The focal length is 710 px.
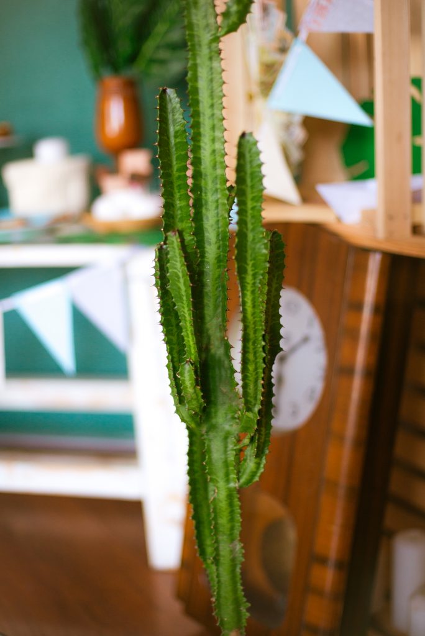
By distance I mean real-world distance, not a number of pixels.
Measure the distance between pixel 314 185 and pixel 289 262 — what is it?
29cm

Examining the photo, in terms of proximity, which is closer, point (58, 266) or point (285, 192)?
point (285, 192)

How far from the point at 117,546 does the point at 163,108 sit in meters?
1.38

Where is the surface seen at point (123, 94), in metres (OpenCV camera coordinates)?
(-0.24, -0.59, 1.87)

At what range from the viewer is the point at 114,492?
176 cm

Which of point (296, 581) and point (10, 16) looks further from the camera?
point (10, 16)

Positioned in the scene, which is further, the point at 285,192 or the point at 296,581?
the point at 285,192

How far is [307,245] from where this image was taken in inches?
47.2

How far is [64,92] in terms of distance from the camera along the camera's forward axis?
7.06 feet

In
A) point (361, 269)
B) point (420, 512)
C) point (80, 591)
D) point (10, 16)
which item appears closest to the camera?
point (361, 269)

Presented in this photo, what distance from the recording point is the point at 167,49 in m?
1.88

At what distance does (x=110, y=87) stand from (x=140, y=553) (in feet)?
3.99

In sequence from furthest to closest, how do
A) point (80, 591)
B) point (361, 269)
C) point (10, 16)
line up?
1. point (10, 16)
2. point (80, 591)
3. point (361, 269)

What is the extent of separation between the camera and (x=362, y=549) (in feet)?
3.85

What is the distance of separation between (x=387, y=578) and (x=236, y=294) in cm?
62

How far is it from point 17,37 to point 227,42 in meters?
1.09

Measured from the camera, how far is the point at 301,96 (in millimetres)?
1165

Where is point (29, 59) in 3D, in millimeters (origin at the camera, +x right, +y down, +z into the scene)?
(-558, -787, 2152)

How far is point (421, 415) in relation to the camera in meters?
1.28

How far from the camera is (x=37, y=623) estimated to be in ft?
4.98

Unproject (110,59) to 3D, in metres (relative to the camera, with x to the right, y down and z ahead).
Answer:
(-0.27, -0.70, 1.90)

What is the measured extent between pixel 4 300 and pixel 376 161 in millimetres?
794

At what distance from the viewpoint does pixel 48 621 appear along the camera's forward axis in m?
1.52
